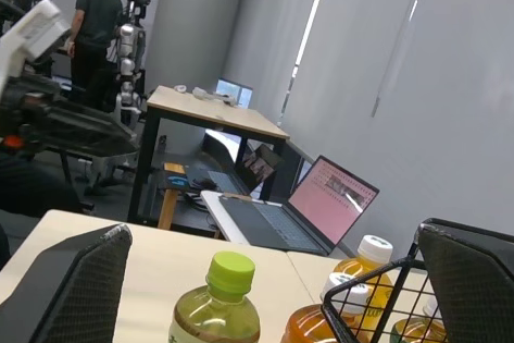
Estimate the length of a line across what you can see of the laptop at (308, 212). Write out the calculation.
Real span ≈ 37.3 cm
Opposite edges: (247, 237), (372, 186)
Span in the image = √((372 − 247)² + (237 − 186)²) = 135 px
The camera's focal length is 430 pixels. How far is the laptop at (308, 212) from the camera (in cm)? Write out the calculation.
Depth = focal length × real span ÷ span in the image = 430 × 37.3 ÷ 135 = 118.8 cm
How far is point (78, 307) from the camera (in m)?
0.07
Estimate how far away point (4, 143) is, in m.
0.33
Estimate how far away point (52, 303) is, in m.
0.07
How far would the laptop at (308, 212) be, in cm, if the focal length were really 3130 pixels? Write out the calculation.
Depth = focal length × real span ÷ span in the image = 3130 × 37.3 ÷ 135 = 864.8 cm
